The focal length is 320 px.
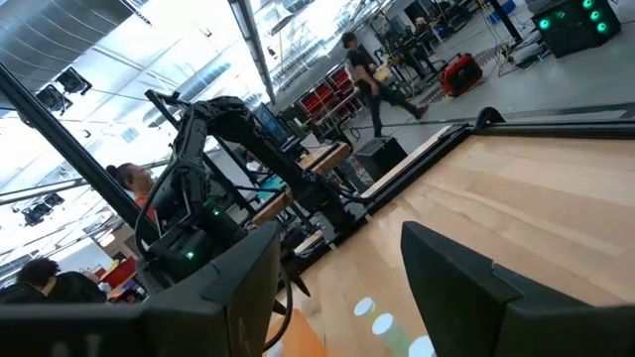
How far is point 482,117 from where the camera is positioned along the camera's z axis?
2.373 ft

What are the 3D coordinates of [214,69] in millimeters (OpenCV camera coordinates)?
(-1600, -1679, 5036)

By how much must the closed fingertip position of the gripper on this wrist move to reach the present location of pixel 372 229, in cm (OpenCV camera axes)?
(11.4, 9.9, 60.5)

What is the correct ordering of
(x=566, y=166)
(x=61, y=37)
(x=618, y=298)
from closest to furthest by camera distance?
(x=618, y=298)
(x=566, y=166)
(x=61, y=37)

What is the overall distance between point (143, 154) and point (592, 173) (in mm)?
5354

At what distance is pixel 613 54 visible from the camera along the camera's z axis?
96.69 inches

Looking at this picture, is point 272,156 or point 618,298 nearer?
point 618,298

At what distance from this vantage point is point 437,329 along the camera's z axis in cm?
8.3

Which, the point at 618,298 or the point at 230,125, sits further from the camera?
the point at 230,125

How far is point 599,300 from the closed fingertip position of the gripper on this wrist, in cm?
29.3

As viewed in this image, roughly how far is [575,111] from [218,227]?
8.489 feet

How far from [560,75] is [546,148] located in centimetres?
300.2

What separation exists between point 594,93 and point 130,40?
4.262 metres

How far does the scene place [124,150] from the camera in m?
4.791

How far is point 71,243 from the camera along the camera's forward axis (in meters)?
4.617

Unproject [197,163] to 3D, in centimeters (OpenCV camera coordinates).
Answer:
(-17.7, -2.0, 47.8)

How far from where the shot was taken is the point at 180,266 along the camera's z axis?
1.270 ft

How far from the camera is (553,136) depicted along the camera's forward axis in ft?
1.700

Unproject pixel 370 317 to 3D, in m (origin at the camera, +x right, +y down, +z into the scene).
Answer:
(0.078, 0.204, 0.461)

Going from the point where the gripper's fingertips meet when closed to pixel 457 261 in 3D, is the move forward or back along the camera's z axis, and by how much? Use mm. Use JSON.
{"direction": "back", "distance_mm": 34}

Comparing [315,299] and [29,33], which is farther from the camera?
[29,33]

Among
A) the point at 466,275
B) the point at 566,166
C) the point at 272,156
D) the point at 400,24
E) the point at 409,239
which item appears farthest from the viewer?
the point at 400,24

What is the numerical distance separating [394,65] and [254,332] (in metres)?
5.544

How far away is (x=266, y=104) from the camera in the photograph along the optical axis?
5.194 metres

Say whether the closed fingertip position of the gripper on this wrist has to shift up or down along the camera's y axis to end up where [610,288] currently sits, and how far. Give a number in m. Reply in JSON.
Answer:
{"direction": "down", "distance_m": 0.077}

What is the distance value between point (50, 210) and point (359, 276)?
5.563 meters

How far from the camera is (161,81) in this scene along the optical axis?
4.587 metres
